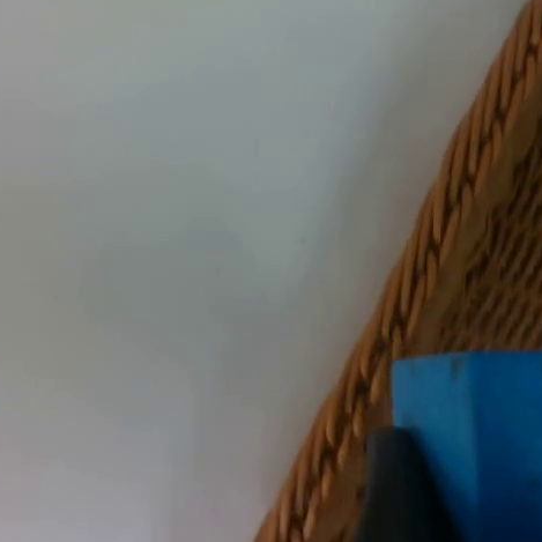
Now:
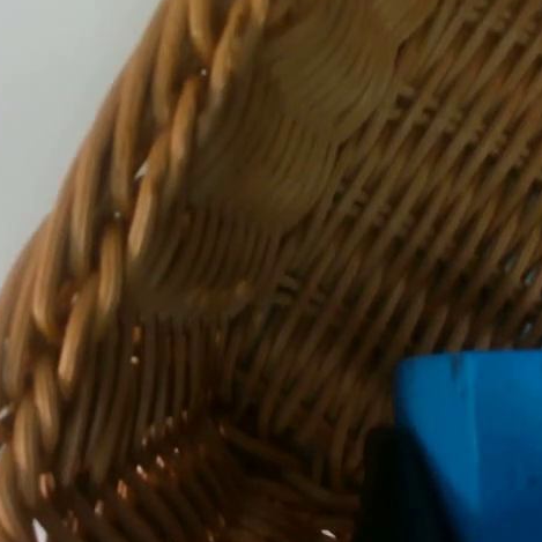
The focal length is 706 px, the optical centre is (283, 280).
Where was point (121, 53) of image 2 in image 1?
[261, 393]
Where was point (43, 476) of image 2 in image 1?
out of view
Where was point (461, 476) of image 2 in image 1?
moved
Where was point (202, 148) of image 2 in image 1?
[335, 491]
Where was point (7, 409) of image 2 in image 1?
out of view
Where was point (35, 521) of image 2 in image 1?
out of view
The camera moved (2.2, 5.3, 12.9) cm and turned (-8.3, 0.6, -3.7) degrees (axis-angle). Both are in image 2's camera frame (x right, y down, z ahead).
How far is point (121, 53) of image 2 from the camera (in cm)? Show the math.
Same point in image 1: (261, 393)
Lens distortion: small
With the camera's turn undone = (261, 393) rotated by (8.3, -0.6, 3.7) degrees = (250, 288)
Parallax in y = 288 - 53 = 235 px
Pixels from centre = 288 - 280 = 8 px
Depth = (focal length * move down - pixels from centre * move ahead) / parallax = (706 * 5.3 - 8 * 12.9) / 235 = (3741.8 - 103.2) / 235 = 3638.6 / 235 = 15.5 cm
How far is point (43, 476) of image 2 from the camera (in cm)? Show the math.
Same point in image 1: out of view, so can't triangulate
Depth by eye ~ 10.3 cm
